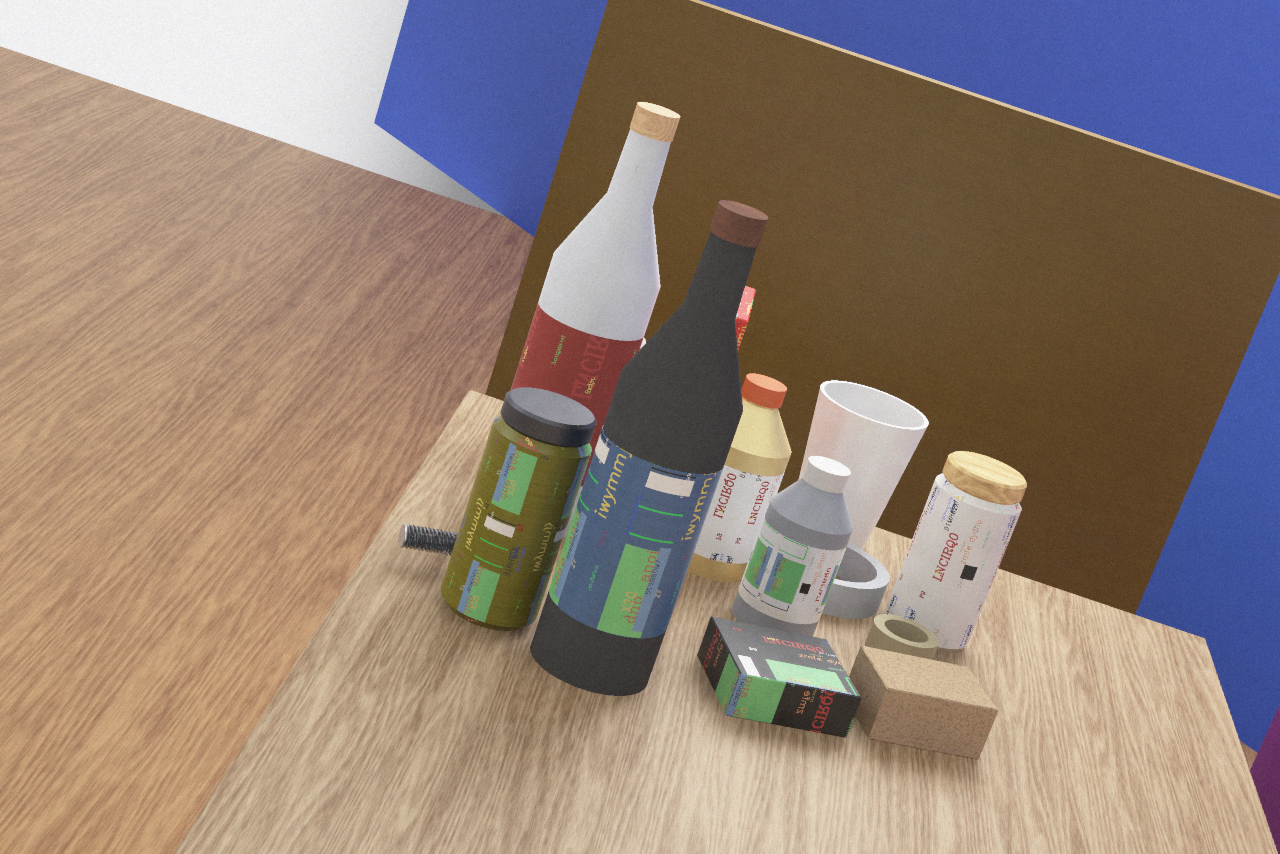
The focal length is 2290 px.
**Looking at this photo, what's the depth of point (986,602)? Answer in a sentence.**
The depth is 1.73 meters.

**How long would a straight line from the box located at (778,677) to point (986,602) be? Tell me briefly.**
0.37 meters or so.

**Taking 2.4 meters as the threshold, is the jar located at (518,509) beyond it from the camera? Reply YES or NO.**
NO

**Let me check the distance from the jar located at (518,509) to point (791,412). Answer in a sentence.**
It comes to 0.76 meters.

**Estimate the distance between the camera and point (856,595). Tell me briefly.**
About 1.61 meters from the camera.

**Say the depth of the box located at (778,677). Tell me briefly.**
Close to 1.41 meters.

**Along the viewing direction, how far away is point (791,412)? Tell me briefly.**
About 2.11 meters from the camera.

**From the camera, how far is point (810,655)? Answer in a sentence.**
Point (810,655) sits about 1.45 meters away.

